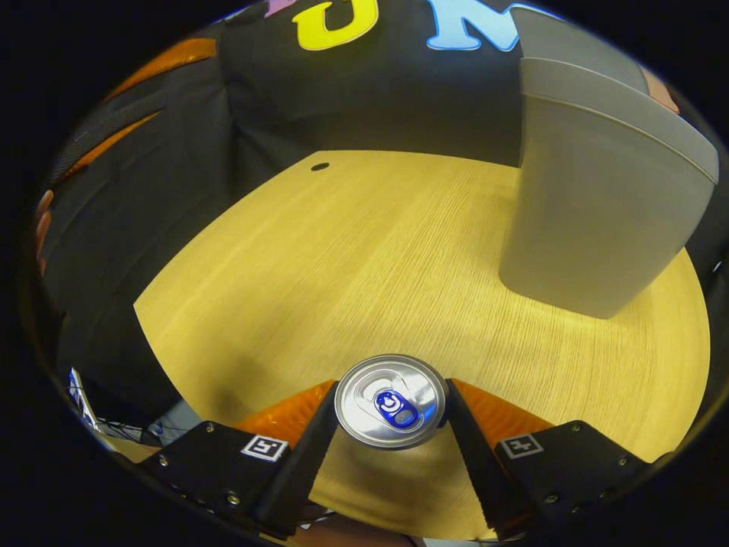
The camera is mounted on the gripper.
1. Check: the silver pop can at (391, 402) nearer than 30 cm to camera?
Yes.
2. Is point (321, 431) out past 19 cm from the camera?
No.
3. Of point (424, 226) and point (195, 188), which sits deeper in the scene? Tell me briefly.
Of point (424, 226) and point (195, 188), the one sitting further away is point (195, 188).
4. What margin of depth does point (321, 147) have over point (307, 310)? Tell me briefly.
Point (321, 147) is more remote from the camera than point (307, 310) by 40.1 cm.
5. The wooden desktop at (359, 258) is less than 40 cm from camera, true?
Yes.
